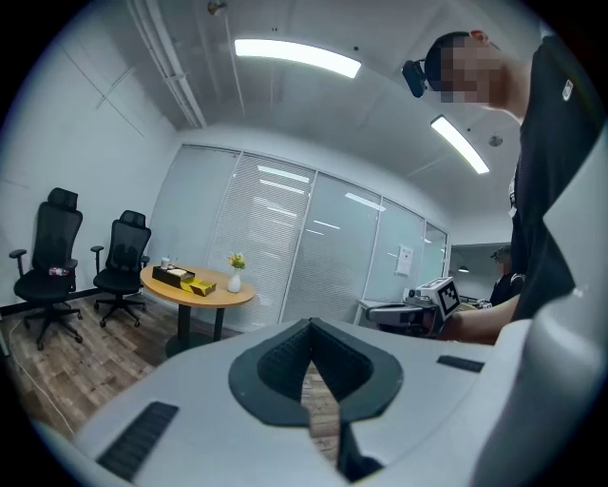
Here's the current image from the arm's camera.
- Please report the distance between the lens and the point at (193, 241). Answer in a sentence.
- It's roughly 159 cm from the lens.
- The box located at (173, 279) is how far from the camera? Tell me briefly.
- Close to 75 cm.
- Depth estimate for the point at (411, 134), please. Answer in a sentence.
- The camera is 174 cm from the point at (411, 134).
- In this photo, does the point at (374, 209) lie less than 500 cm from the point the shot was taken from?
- yes
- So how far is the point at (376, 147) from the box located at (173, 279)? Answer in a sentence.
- It comes to 319 cm.
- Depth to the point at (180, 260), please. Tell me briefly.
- Roughly 154 cm from the viewpoint.
